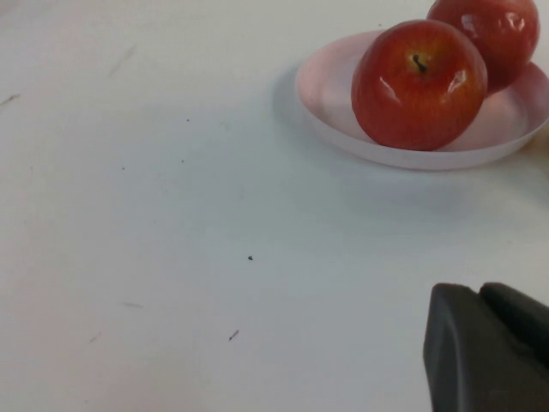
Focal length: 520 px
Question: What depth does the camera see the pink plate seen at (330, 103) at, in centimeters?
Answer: ~40.6 centimeters.

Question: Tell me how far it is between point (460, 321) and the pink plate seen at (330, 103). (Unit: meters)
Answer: ~0.331 meters.

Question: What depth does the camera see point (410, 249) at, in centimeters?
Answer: ~29.1 centimeters.

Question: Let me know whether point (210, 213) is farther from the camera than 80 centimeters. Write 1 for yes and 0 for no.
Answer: 0

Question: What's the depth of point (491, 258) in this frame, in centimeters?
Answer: ~28.1 centimeters.

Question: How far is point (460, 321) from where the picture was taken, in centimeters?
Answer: ~9.2 centimeters.

